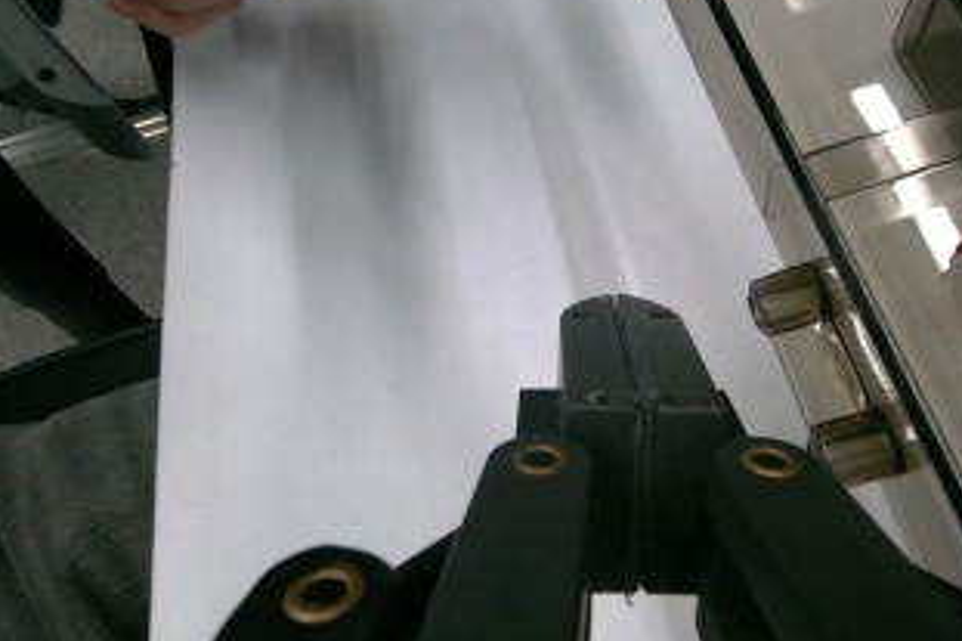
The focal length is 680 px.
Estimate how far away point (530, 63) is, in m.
0.248
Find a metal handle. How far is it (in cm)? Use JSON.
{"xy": [818, 370], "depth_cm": 10.2}
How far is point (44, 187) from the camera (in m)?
1.174
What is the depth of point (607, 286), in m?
0.205
